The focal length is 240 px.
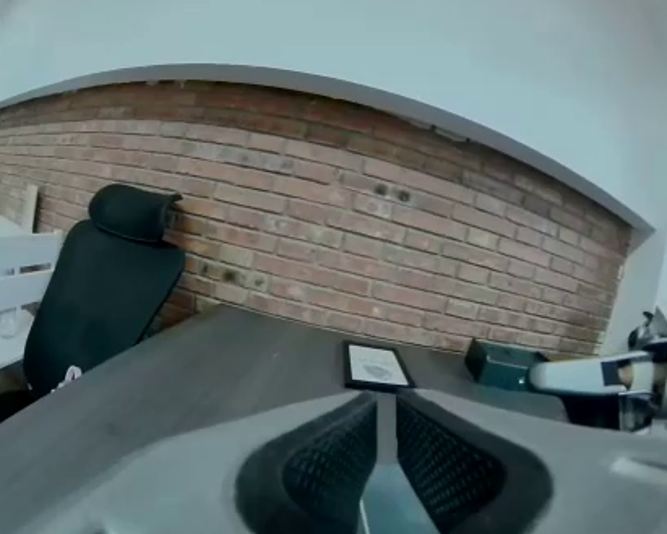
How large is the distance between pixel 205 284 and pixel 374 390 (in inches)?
23.75

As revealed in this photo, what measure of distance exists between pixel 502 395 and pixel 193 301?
3.055 ft

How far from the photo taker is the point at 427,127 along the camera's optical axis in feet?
2.155

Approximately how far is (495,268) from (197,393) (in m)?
0.830

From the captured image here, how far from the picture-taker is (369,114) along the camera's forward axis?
67.1cm

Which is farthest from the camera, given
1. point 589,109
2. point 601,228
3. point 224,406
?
point 601,228

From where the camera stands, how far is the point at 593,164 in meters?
0.474

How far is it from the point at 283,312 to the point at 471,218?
649 millimetres

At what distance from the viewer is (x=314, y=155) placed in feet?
2.293

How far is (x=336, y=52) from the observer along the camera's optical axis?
0.533 metres

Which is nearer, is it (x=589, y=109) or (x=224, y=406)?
(x=224, y=406)

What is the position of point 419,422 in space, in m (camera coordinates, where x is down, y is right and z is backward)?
(0.063, 0.032, -0.084)

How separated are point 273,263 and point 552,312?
993mm

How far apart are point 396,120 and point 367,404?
779 mm

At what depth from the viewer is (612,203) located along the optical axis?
0.506 meters

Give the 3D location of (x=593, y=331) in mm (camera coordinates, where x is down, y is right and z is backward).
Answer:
(278, 1076, -653)

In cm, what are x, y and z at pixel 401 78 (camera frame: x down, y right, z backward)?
(-48.5, 15.1, -52.3)

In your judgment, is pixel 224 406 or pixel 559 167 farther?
pixel 559 167

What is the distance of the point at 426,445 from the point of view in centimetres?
7.7

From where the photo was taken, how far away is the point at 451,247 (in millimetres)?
685

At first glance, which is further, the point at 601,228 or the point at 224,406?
the point at 601,228

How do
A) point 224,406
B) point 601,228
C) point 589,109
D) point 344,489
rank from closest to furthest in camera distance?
point 344,489 → point 224,406 → point 589,109 → point 601,228

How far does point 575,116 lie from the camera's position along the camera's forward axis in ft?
1.518
